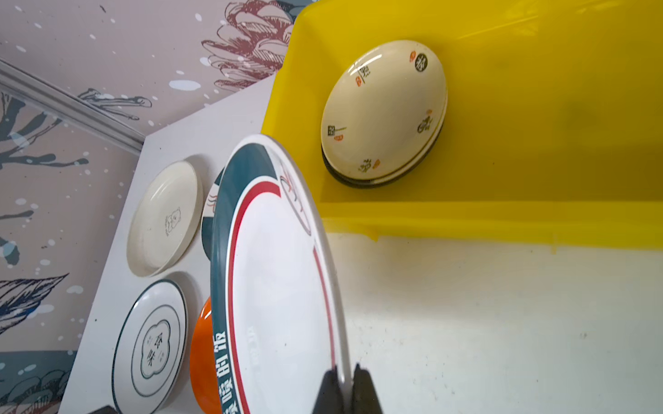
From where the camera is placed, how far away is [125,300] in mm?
579

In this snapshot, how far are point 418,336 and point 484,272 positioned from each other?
0.078 m

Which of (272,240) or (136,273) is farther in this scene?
(136,273)

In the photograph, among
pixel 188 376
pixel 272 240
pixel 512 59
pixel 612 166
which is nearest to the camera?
pixel 272 240

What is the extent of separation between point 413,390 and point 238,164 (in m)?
0.223

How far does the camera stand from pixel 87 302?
69.9cm

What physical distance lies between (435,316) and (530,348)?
73mm

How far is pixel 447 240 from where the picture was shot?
0.280 m

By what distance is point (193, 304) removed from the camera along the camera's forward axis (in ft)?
1.529

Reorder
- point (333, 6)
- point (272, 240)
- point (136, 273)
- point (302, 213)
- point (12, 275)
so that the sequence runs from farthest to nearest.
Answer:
point (12, 275) → point (136, 273) → point (333, 6) → point (272, 240) → point (302, 213)

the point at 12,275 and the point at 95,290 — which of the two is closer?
the point at 12,275

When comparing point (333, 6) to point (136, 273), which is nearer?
point (333, 6)

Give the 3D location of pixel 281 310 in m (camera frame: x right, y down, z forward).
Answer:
(-0.027, 0.053, 0.169)

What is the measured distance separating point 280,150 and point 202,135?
1.841ft

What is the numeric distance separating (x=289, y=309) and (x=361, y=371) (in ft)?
0.257

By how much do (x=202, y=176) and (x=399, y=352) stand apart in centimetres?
45.1

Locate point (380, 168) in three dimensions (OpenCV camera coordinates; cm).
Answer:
(5.1, -3.7, 31.7)

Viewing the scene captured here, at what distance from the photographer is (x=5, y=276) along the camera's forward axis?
0.607 metres

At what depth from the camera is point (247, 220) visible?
7.52 inches

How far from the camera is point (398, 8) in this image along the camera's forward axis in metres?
0.322

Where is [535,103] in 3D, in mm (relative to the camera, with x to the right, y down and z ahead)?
(186, -88, 271)

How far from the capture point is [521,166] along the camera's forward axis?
0.259 m

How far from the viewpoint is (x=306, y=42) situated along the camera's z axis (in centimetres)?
36.3
